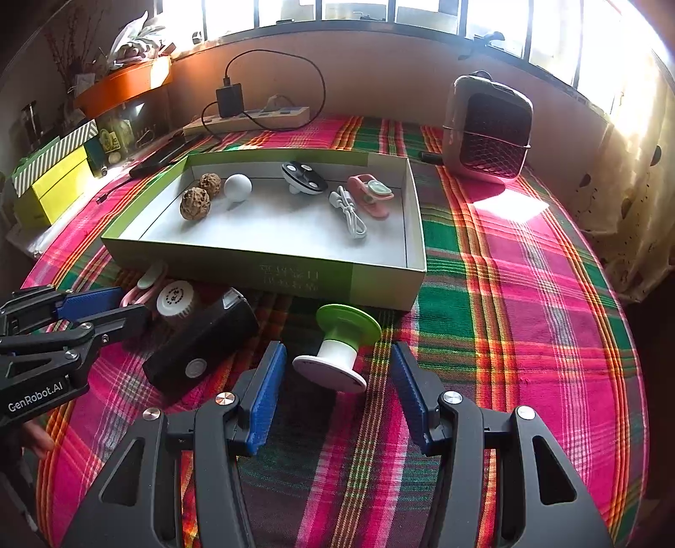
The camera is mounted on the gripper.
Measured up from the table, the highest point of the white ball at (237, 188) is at 26 mm.
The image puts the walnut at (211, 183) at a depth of 213 mm.
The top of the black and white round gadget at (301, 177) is 29 mm above the table.
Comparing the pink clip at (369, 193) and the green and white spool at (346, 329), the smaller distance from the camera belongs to the green and white spool.
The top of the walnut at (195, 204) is 29 mm above the table.
